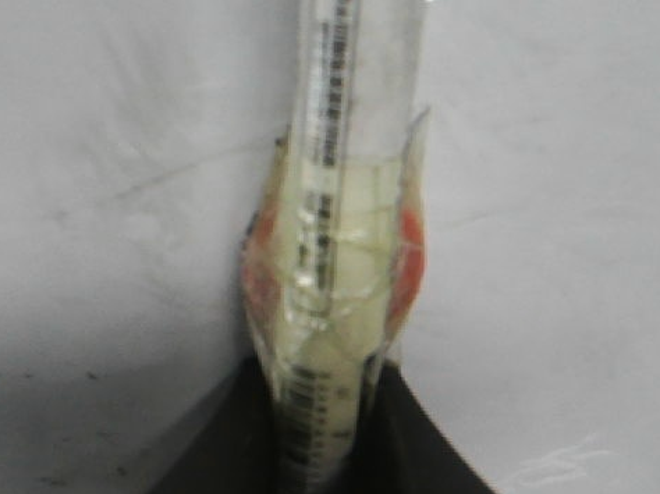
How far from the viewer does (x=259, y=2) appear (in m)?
0.098

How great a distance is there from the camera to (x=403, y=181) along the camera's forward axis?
9.2 centimetres

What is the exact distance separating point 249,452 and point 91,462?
0.166 feet

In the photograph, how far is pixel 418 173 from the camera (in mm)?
109

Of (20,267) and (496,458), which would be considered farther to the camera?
(496,458)

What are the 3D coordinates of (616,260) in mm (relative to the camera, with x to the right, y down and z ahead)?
(52, 2, 126)

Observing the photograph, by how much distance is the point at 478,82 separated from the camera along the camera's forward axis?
0.357 ft

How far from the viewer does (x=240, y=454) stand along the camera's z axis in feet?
0.277

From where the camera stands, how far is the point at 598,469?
0.145m

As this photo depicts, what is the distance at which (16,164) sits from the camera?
102 millimetres

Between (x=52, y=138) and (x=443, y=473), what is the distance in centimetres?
7.2

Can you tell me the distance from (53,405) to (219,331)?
3.0 centimetres

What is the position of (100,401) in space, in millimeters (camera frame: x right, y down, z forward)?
(-39, 26, 119)

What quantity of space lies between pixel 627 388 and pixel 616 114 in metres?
0.056

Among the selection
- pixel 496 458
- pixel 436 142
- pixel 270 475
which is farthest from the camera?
pixel 496 458

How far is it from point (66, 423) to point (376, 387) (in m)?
0.056

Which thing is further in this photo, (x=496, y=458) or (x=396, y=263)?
(x=496, y=458)

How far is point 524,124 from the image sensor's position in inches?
4.45

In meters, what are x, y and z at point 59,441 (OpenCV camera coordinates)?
(-0.047, 0.033, 0.120)

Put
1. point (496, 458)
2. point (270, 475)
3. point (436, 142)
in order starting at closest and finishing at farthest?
point (270, 475) < point (436, 142) < point (496, 458)

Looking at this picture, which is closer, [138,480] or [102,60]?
[102,60]

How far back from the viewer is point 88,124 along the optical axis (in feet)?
0.332
